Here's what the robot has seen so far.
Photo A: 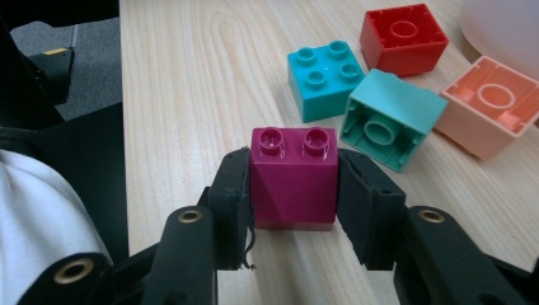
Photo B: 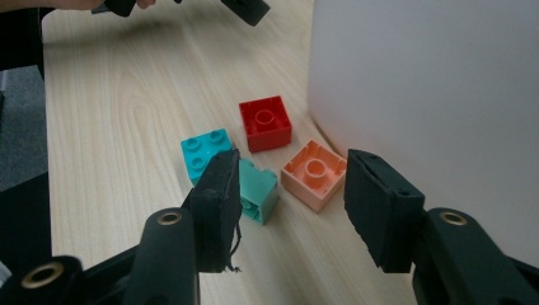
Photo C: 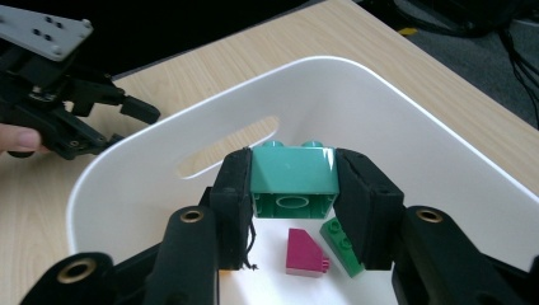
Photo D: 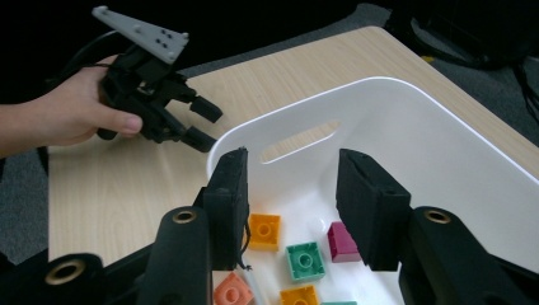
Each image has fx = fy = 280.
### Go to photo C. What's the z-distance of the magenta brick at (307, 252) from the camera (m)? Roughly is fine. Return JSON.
{"value_m": 0.22}

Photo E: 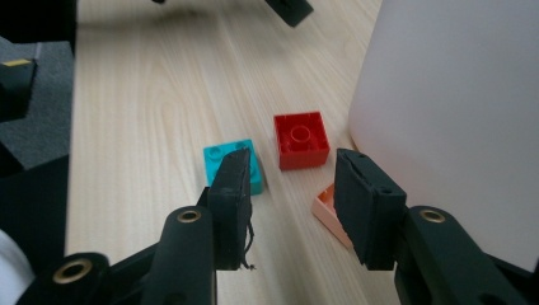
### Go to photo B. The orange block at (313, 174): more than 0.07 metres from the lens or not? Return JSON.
{"value": true}

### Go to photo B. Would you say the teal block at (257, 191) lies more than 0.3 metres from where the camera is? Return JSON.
{"value": false}

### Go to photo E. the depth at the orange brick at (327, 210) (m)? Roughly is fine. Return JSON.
{"value_m": 0.15}

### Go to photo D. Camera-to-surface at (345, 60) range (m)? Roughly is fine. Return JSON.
{"value_m": 0.48}

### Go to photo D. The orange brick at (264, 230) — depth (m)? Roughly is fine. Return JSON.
{"value_m": 0.28}

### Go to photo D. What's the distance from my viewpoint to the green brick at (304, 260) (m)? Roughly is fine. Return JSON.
{"value_m": 0.27}

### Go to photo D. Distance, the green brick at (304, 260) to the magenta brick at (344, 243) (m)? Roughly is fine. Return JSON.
{"value_m": 0.04}

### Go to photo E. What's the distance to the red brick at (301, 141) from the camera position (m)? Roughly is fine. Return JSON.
{"value_m": 0.17}

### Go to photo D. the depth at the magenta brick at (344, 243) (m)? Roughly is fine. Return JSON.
{"value_m": 0.27}

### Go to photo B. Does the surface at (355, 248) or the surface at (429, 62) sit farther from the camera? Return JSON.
{"value": "surface at (355, 248)"}

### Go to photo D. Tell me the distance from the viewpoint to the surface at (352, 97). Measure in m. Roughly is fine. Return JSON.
{"value_m": 0.23}

